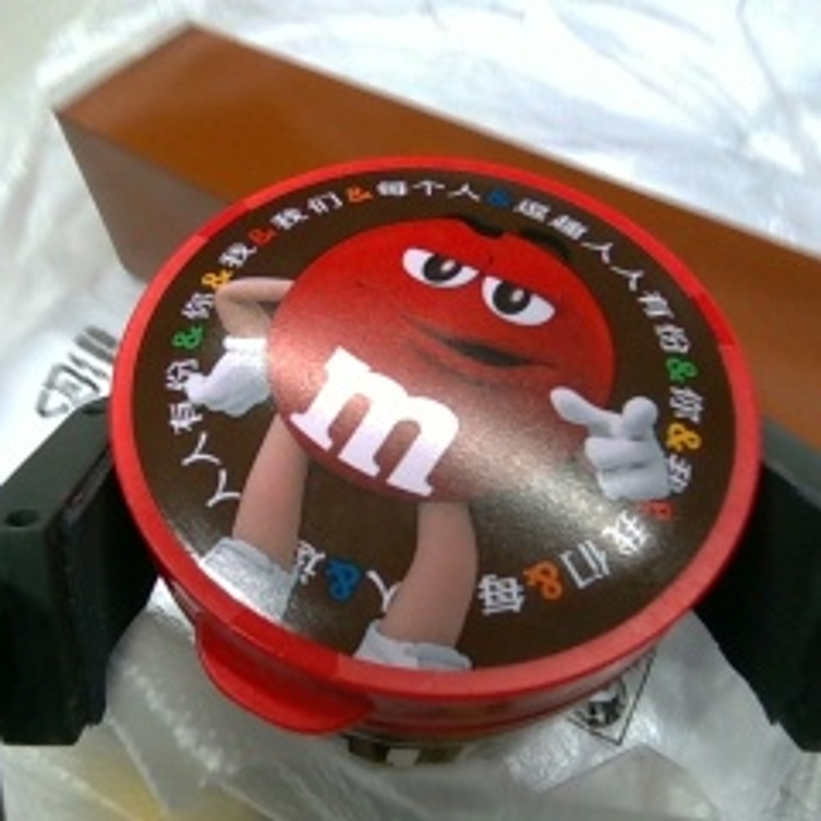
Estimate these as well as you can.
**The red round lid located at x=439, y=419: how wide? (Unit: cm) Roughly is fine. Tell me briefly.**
My estimate is 7cm.

